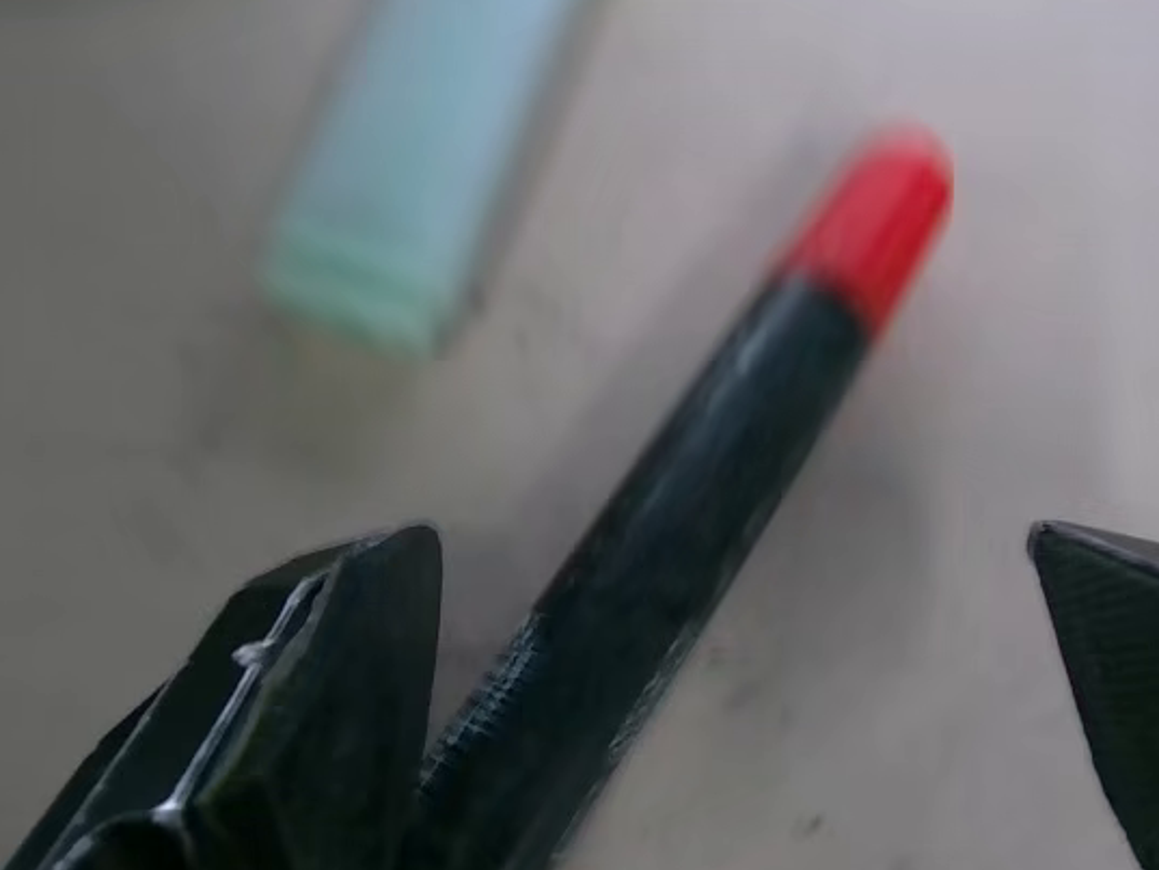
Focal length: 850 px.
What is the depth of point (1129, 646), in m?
0.08
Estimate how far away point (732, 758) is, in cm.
9.9
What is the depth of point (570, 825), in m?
0.09
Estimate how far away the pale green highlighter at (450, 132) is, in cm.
11.2
